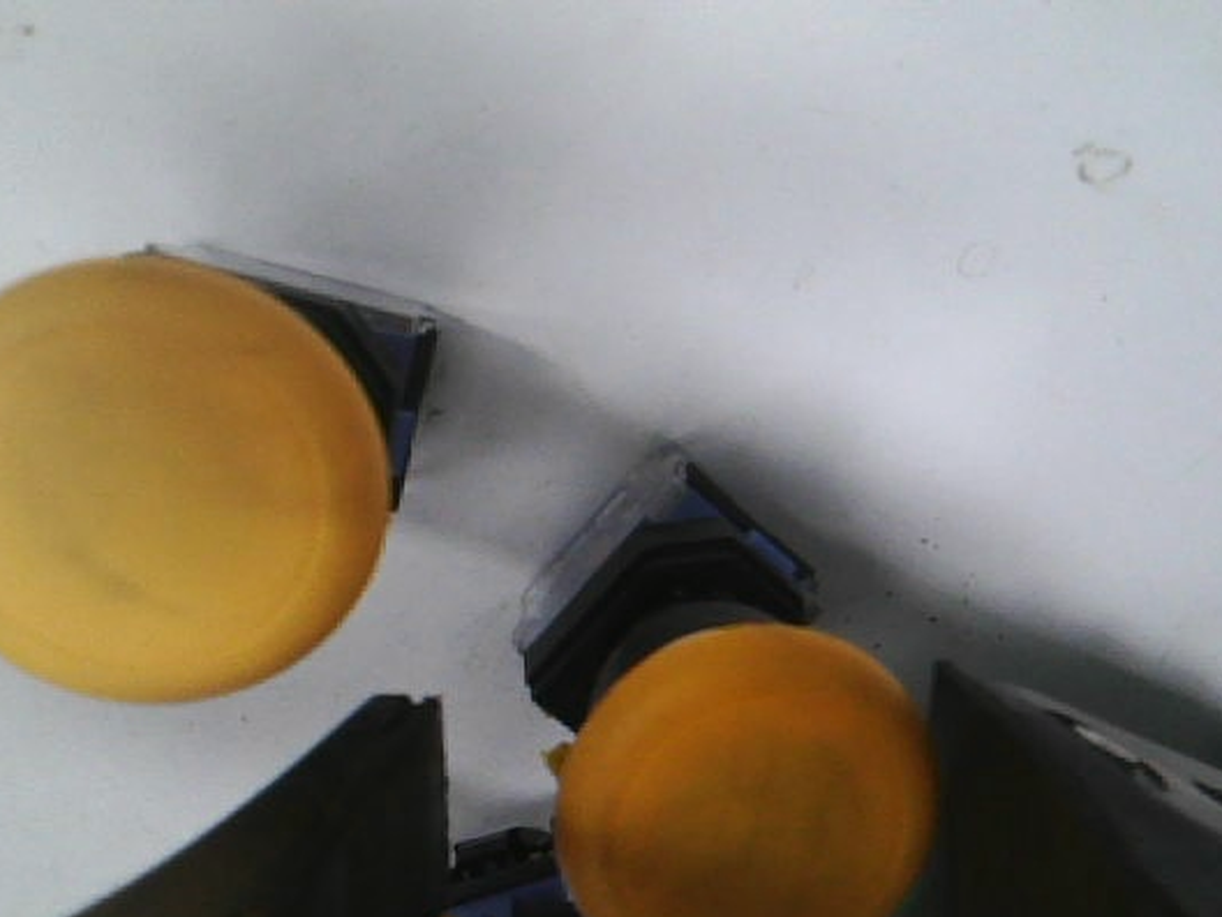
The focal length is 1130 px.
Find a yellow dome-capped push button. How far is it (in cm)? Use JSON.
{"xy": [165, 467], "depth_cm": 9.4}
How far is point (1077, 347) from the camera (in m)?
0.18
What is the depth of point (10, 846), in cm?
17.6
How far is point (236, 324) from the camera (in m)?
0.09
